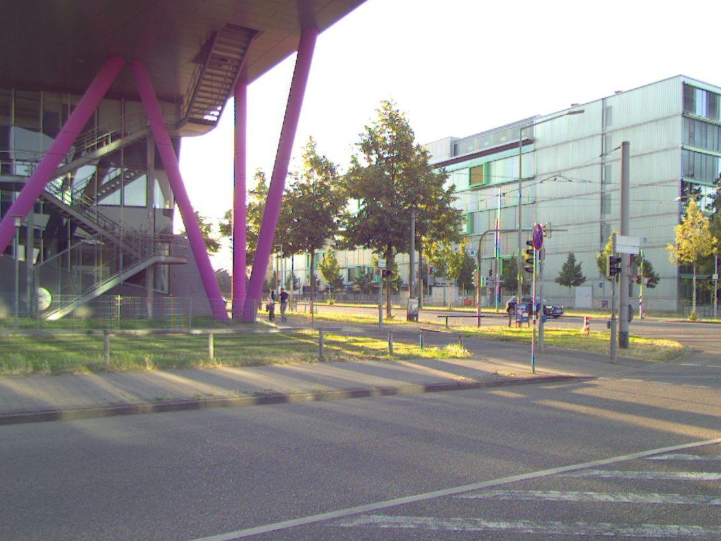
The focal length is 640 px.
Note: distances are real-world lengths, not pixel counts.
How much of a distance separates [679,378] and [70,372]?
11.9 m

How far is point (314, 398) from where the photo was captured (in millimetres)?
10005

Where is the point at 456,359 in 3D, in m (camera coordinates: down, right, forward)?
(2.06, 2.29, 15.29)

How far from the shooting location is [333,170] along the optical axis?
162ft

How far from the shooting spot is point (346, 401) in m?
9.72

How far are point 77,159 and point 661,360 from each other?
25829mm

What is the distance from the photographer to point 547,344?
2062cm

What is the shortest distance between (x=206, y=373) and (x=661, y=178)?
75977 millimetres

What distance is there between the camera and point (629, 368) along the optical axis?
51.0ft

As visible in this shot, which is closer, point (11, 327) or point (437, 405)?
point (437, 405)

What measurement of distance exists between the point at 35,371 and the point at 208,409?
4.27 m

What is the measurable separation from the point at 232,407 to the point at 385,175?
3092 centimetres

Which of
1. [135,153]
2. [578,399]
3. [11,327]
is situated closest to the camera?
[578,399]

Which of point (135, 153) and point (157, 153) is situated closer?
point (157, 153)

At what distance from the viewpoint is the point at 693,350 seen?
19.4 metres

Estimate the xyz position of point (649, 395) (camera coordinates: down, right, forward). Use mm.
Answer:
(2017, 4843, 10690)

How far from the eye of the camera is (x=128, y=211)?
3537 centimetres

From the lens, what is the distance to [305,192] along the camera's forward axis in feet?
161

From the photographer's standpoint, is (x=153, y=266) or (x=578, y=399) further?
(x=153, y=266)

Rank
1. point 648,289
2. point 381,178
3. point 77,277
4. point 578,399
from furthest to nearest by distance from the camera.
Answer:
point 648,289
point 381,178
point 77,277
point 578,399

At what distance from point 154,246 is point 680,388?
25.5 metres

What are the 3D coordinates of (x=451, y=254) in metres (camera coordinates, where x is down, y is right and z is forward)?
(-1.35, 8.41, 59.06)

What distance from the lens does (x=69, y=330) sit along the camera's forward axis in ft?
71.0
